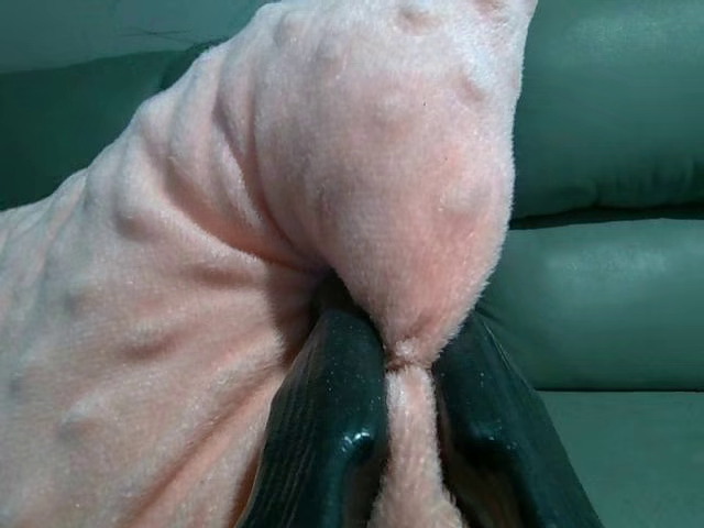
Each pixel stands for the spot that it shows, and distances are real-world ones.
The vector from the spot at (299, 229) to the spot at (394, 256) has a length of 2.9 cm.
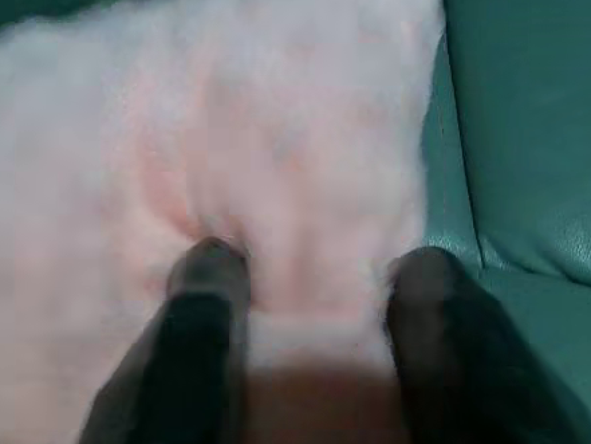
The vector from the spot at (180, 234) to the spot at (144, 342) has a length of 3.4 cm.
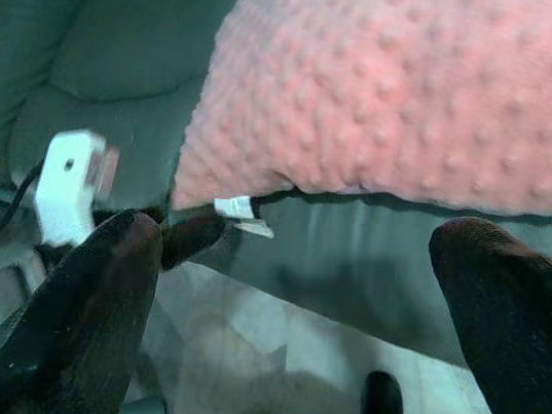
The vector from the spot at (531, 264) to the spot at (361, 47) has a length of 15.1 cm.
